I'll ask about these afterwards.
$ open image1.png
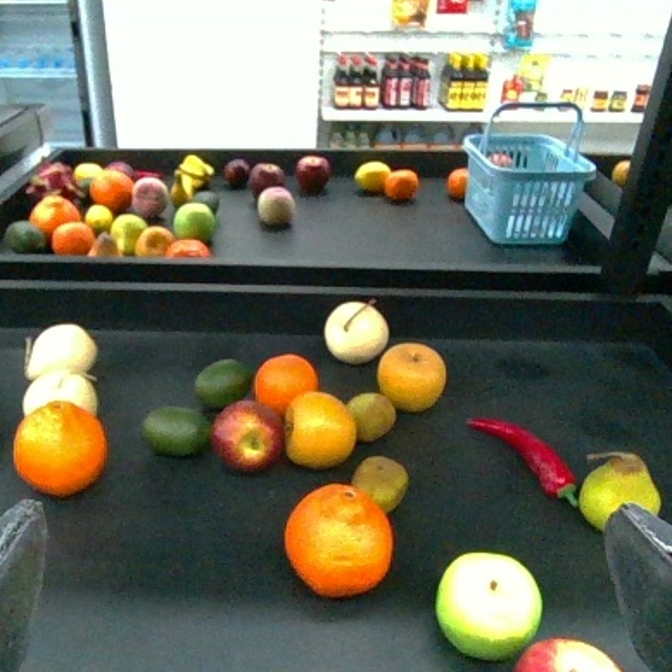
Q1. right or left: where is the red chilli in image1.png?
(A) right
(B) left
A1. A

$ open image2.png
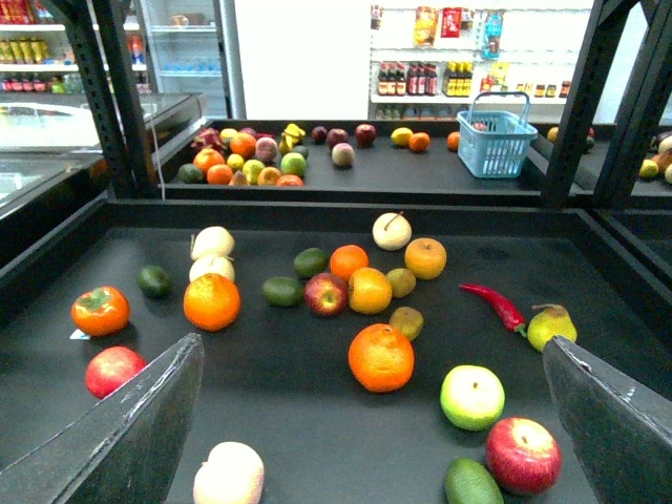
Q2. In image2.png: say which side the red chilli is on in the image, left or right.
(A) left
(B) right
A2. B

